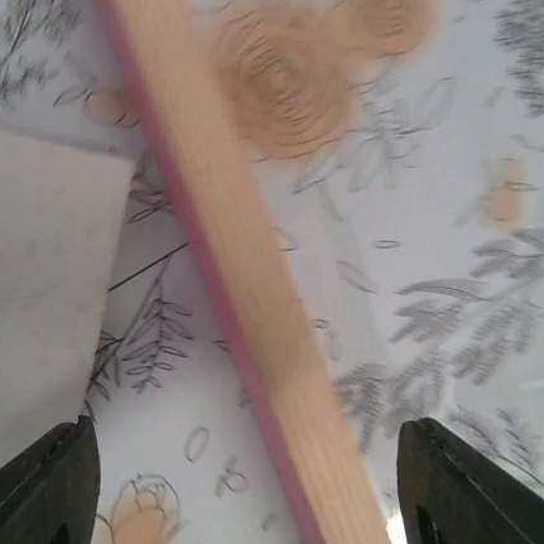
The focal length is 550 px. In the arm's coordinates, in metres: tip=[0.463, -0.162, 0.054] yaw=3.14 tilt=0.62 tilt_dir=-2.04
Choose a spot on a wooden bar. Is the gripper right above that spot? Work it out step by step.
Wooden bar: pixel (213, 191)
Going straight down, the gripper lands at: (197, 412)
Error right in the picture ≈ 0.000 m
Error up in the picture ≈ 0.051 m
Picture right, in the arm's axes = (cos(yaw), sin(yaw)) = (cos(3.14), sin(3.14)) = (-1.000, 0.002)
Picture up, in the arm's axes = (-sin(yaw), cos(yaw)) = (-0.002, -1.000)
Move = error right × picture right + error up × picture up = 0.000 × (-1.000, 0.002) + 0.051 × (-0.002, -1.000) = (0.000, -0.051) m
Target = tip + move = (0.463, -0.162) + (0.000, -0.051) = (0.463, -0.213) m
Distance to move = √(0.000² + (-0.051)²) = 0.051 m
Lined up (within 0.02 m)? 0.051 ≥ 0.02, so no
